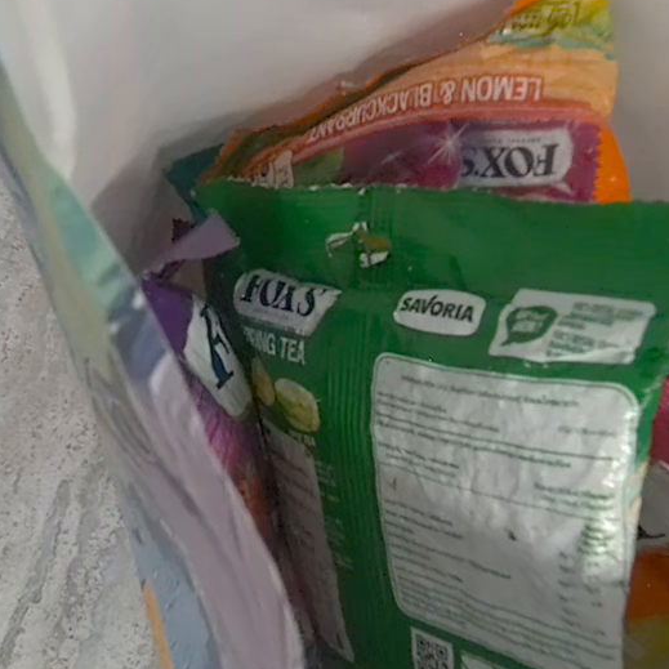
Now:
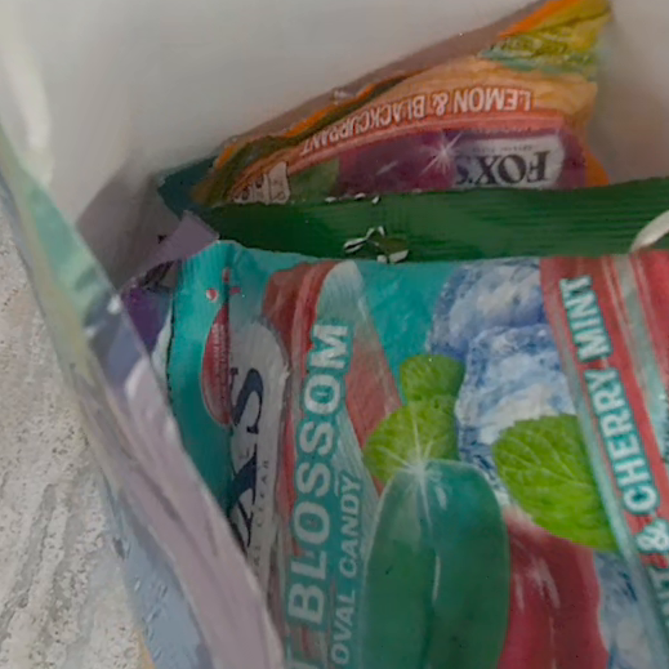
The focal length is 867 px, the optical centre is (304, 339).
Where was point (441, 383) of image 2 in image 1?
moved
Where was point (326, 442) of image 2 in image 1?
moved
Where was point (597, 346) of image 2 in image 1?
moved
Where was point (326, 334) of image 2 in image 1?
moved
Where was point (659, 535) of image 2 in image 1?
moved
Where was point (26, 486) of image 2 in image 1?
[40, 482]
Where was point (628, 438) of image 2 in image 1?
moved
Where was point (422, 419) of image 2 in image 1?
moved
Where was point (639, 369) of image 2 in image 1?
moved
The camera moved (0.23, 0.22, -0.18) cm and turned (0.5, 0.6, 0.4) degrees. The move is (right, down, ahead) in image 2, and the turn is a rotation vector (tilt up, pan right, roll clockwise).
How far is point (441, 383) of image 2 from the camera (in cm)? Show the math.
Same point in image 1: it moved, so can't triangulate
Estimated depth ≈ 16.4 cm
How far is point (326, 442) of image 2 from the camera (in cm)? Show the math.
Same point in image 1: it moved, so can't triangulate
Estimated depth ≈ 17.7 cm
